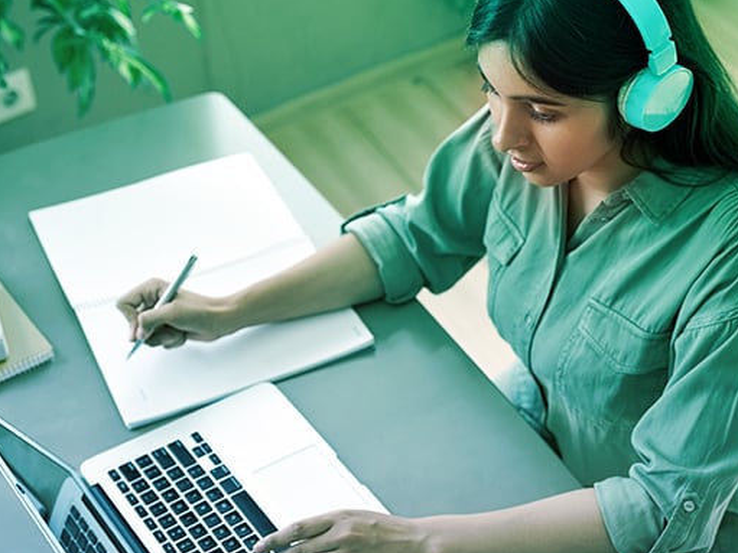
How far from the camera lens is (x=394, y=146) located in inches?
108

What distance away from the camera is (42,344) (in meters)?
1.39

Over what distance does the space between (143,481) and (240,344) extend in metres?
0.22

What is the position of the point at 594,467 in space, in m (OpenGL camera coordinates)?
(0.25, -0.21, -1.36)

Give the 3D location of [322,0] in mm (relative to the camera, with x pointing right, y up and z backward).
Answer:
(-101, 603, -2710)

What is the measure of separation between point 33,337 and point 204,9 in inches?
52.2

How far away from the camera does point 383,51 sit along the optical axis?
2.88 m

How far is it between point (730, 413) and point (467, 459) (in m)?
0.27

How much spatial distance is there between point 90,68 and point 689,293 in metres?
1.10

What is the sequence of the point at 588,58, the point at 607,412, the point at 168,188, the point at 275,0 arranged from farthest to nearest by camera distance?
1. the point at 275,0
2. the point at 168,188
3. the point at 607,412
4. the point at 588,58

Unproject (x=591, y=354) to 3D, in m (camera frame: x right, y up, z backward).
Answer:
(0.23, -0.08, -1.28)

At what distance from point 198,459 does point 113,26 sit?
88cm

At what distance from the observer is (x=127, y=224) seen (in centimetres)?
155

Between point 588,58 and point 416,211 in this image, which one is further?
point 416,211

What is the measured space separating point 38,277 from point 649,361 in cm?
72

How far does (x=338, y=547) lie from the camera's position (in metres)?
1.14

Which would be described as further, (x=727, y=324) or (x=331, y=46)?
(x=331, y=46)

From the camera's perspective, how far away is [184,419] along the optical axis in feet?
4.30

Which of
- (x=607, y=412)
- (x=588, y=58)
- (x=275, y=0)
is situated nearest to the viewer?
(x=588, y=58)

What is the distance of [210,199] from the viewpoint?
156cm

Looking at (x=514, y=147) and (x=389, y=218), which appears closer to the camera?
(x=514, y=147)

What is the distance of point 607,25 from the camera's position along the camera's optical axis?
3.60 ft

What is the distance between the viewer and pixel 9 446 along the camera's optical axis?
116 centimetres
